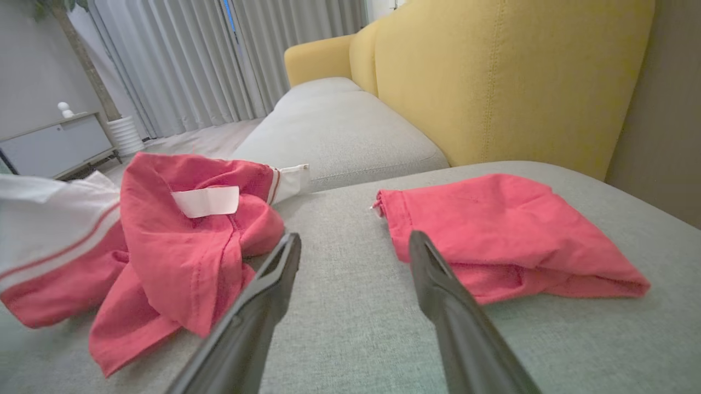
The front-to-back separation from the spot at pixel <371, 342> back to the spot at pixel <300, 146> is four hundred sixty-six millimetres.
The depth at the spot at pixel <327, 123> is seven hundred eighty-three millimetres.
In camera coordinates, the spot at pixel <126, 308> has a depth of one hundred eighty-two millimetres.
The estimated depth of the spot at pixel <516, 337> from the camera is one hundred sixty-one millimetres.
The distance from the camera to the spot at pixel <245, 204> is two hundred forty-six millimetres.
Seen from the camera, the spot at pixel <293, 34> lies at a depth of three thousand forty-eight millimetres.
The distance separating the spot at pixel <293, 34> and the spot at pixel <126, 308> is roughly three thousand six hundred thirty-three millimetres.
